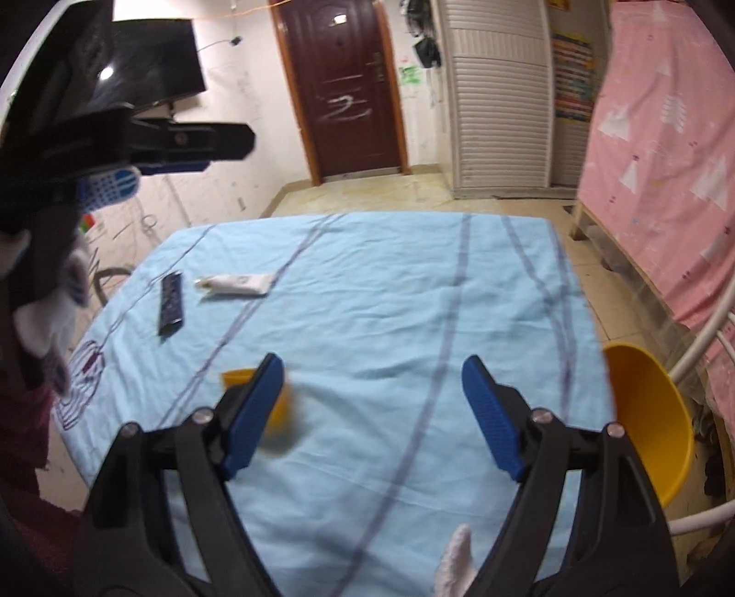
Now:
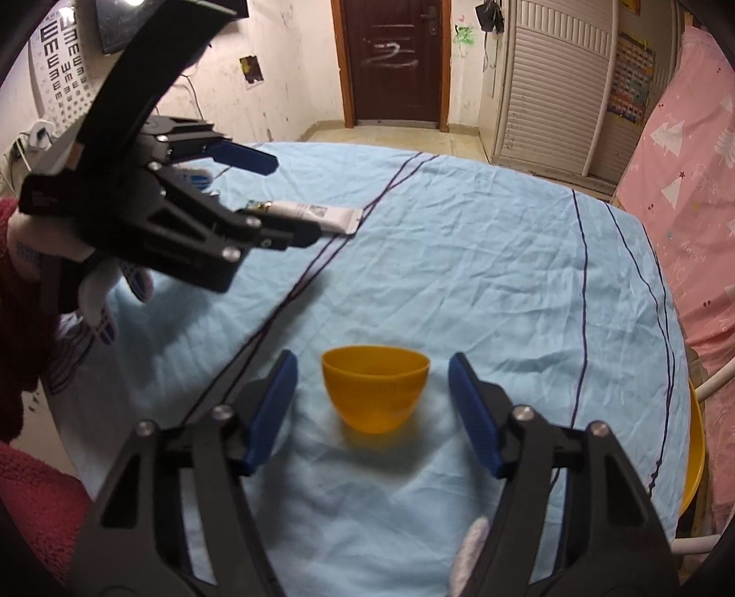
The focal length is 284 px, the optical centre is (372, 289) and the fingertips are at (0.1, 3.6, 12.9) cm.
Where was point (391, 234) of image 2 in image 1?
[292, 289]
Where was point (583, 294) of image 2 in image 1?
[453, 307]
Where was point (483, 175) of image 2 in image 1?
[377, 224]
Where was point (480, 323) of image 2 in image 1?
[346, 346]
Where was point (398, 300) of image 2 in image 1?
[290, 336]
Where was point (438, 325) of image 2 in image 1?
[314, 351]
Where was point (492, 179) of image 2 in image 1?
[383, 226]
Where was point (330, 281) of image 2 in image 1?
[248, 329]
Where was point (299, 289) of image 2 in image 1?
[229, 337]
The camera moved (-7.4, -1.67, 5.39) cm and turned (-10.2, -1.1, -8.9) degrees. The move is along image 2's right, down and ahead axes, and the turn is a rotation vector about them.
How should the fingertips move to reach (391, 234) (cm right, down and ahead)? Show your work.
Same point in image 1: (292, 289)
Lens distortion: small
Without the rotation = (292, 289) rotated by (10.2, 1.1, 8.9) degrees = (301, 226)
Shift in x = 301 - 391 = -90 px
Pixels from centre = 301 - 372 = -71 px
Depth = (focal length × move right - pixels from centre × move ahead) / shift = (284 × (-7.4) - (-71) × 5.39) / (-90) = (-2101.6 - (-382.69)) / (-90) = -1718.91 / (-90) = 19.1 cm
Right of the camera = (x - centre x) × depth / focal length = (391 - 372) × 19.1 / 284 = 1.3 cm
Down from the camera = (y - centre y) × depth / focal length = (234 - 289) × 19.1 / 284 = -3.7 cm
From the fingertips = (right, down, depth) - fingertips = (1.3, -3.7, 19.1) - (0.1, 3.6, 12.9) = (1.2, -7.3, 6.2) cm
Is that point where the fingertips would close? no
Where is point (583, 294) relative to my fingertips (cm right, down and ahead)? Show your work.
Same point in image 1: (453, 307)
Lens distortion: too large to triangulate
Depth by eye ≈ 14.6 cm
Right of the camera ≈ 13.6 cm
Down from the camera ≈ 0.3 cm
From the fingertips = (right, down, depth) - fingertips = (13.6, 0.3, 14.6) - (0.1, 3.6, 12.9) = (13.5, -3.3, 1.7) cm
Is that point where the fingertips would close? no
